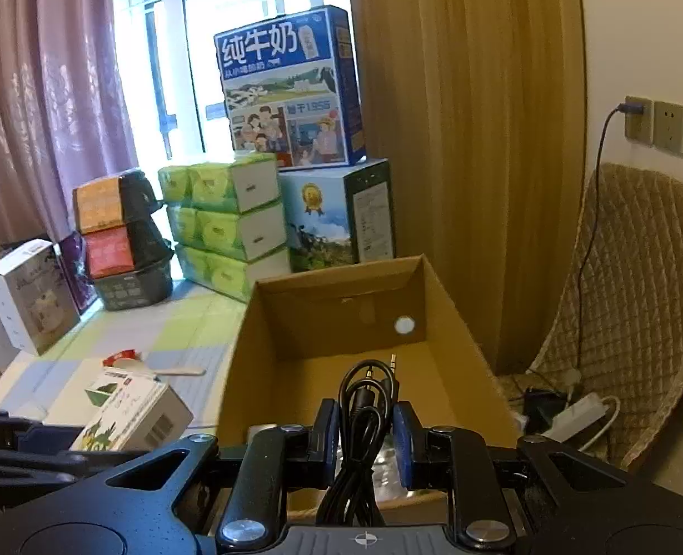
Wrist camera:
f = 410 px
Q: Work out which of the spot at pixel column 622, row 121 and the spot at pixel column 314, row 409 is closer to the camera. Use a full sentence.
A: In this photo, of the spot at pixel column 622, row 121 and the spot at pixel column 314, row 409, the one closer to the camera is the spot at pixel column 314, row 409.
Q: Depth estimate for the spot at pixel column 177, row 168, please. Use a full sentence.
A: The photo places the spot at pixel column 177, row 168 at a depth of 70.3 cm.
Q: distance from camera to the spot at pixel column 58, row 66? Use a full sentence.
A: The scene depth at the spot at pixel column 58, row 66 is 128.3 cm.
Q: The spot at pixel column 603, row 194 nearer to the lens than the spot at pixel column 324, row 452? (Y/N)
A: N
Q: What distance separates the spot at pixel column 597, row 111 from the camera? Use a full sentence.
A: The distance between the lens and the spot at pixel column 597, row 111 is 72.7 cm.
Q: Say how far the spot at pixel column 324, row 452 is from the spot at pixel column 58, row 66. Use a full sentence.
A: Measured point to point, the spot at pixel column 324, row 452 and the spot at pixel column 58, row 66 are 192.5 cm apart.
